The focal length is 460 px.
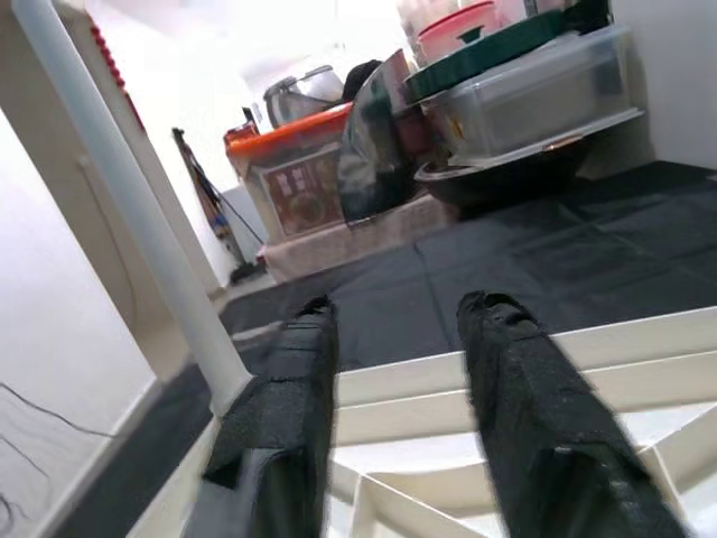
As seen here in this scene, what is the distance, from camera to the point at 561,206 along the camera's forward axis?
70.6cm

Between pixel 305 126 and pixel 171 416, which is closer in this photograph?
pixel 171 416

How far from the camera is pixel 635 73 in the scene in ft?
2.39

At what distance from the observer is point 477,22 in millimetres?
1153

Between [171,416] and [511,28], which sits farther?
[511,28]

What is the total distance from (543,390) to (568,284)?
0.46m

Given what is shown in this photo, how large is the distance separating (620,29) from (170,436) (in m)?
0.84

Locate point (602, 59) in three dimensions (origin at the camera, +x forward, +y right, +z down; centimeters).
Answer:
(72.3, 38.8, -32.9)

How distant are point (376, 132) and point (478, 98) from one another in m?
0.42

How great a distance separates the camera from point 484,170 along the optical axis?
792 mm

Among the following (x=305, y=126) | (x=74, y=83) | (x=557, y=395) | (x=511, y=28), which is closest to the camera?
(x=557, y=395)

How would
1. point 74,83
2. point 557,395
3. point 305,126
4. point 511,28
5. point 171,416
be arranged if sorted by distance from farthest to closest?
point 305,126, point 511,28, point 171,416, point 74,83, point 557,395

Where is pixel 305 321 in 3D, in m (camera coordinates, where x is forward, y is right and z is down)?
(0.093, -0.011, 0.011)

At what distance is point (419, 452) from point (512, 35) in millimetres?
703

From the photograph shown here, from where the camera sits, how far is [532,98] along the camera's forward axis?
74.2 centimetres

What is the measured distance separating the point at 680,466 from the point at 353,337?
35.0 cm

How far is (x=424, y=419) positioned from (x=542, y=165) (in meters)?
0.60

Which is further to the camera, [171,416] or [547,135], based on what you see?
[547,135]

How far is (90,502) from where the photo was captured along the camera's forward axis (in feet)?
1.37

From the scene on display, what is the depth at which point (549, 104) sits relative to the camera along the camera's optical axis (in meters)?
0.75

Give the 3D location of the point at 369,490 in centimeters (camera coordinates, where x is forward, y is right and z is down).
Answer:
(26.8, 0.6, 13.3)

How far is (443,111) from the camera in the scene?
899mm

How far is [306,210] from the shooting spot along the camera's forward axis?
1.17 m
